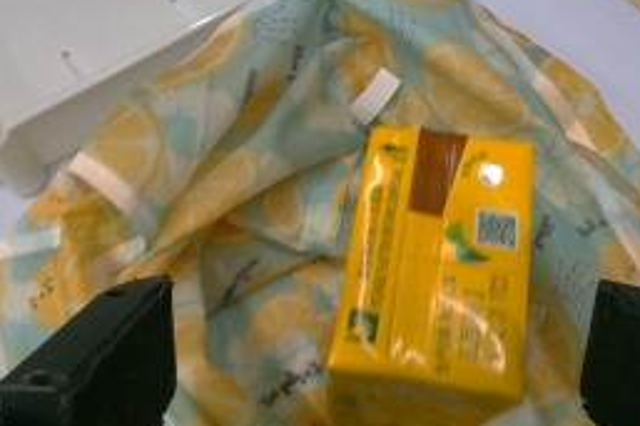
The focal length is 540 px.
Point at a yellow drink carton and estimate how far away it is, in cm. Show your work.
Position in the image: (434, 292)
Edge pixels: (345, 281), (526, 301)
Span in the image = √((526 - 345)² + (301 - 281)²) = 182 px
Physical span ≈ 3.9 cm
Distance from the camera = focal length × physical span / span in the image = 540 × 3.9 / 182 = 11.6 cm
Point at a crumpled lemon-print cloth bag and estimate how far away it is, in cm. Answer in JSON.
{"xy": [257, 215], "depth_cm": 22.0}
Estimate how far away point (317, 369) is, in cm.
21.5
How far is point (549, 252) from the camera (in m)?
0.207
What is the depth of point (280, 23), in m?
0.196
